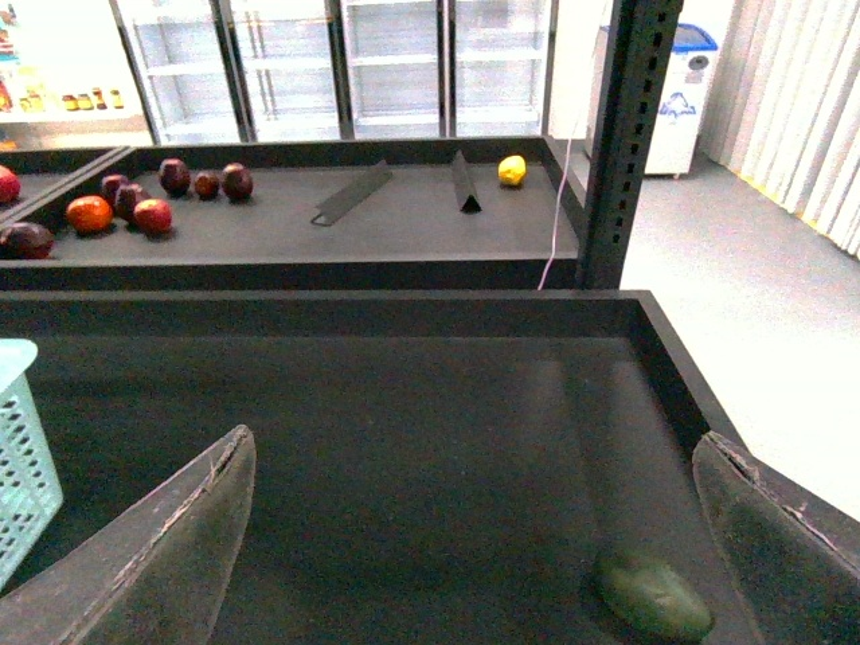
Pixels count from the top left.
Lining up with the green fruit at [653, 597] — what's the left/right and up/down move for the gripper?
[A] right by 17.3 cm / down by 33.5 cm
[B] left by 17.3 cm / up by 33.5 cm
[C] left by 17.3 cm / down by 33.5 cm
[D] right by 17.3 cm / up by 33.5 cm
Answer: A
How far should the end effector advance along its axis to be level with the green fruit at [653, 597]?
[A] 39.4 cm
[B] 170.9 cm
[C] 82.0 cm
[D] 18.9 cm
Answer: D
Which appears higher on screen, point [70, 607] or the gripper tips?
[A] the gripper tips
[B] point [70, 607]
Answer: A
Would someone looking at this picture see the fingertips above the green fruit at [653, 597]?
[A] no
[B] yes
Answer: B
